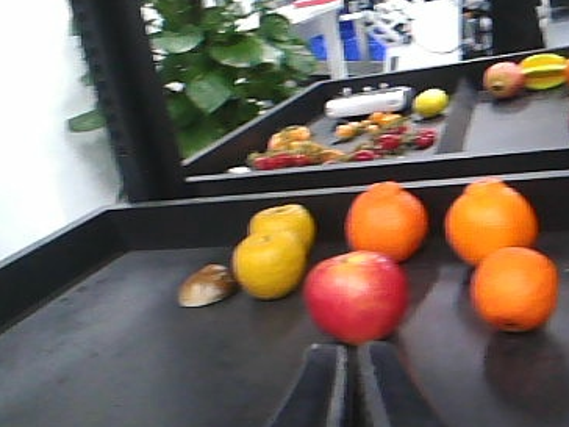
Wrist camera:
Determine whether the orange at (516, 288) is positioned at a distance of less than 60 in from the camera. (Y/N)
Y.

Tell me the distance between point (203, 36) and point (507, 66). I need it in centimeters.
About 124.4 cm.

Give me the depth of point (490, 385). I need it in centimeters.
About 63.1 cm.

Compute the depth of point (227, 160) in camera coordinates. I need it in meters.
About 1.454 m.

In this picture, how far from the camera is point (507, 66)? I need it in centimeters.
About 154.3 cm.

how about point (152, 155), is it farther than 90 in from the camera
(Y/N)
N.

